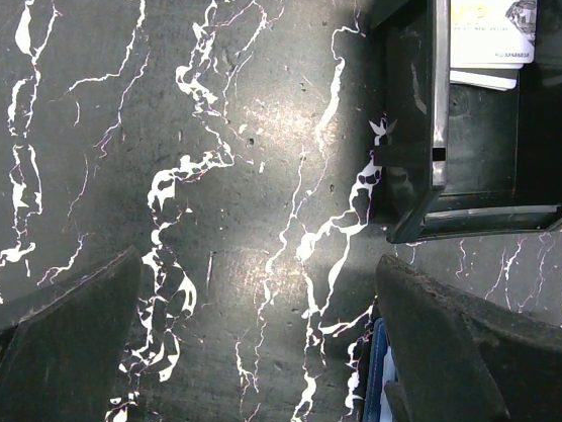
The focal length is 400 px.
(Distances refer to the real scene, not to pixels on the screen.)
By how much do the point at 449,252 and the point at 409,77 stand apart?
0.135m

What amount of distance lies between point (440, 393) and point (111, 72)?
0.809 ft

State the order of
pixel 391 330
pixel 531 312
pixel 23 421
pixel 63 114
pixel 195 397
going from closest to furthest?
1. pixel 23 421
2. pixel 391 330
3. pixel 63 114
4. pixel 195 397
5. pixel 531 312

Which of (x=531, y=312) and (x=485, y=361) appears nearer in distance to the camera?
(x=485, y=361)

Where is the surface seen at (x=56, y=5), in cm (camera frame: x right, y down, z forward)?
(-13.9, -12.7, 23.6)

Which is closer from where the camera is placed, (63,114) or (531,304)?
(63,114)

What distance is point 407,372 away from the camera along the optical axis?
11.8 centimetres

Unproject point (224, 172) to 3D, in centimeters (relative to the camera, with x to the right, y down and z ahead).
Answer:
(-3.8, -2.6, 26.5)

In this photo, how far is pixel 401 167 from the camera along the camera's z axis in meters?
0.241

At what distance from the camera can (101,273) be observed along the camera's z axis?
114 millimetres

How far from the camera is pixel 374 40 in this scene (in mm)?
269

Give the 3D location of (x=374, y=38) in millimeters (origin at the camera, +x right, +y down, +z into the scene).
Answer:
(63, -116, 269)

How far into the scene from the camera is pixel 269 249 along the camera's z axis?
0.906 ft

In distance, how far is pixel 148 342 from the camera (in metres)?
0.271

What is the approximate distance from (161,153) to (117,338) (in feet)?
0.513

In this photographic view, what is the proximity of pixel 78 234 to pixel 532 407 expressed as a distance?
0.847 ft

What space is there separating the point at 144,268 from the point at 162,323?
0.041 metres

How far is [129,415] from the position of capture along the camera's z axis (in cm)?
27.6

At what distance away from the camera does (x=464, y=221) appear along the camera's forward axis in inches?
9.85

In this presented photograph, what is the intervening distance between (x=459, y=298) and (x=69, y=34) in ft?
0.853

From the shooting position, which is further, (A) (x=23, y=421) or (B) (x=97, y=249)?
(B) (x=97, y=249)

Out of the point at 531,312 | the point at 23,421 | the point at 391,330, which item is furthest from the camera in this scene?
the point at 531,312

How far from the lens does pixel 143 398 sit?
0.904 feet
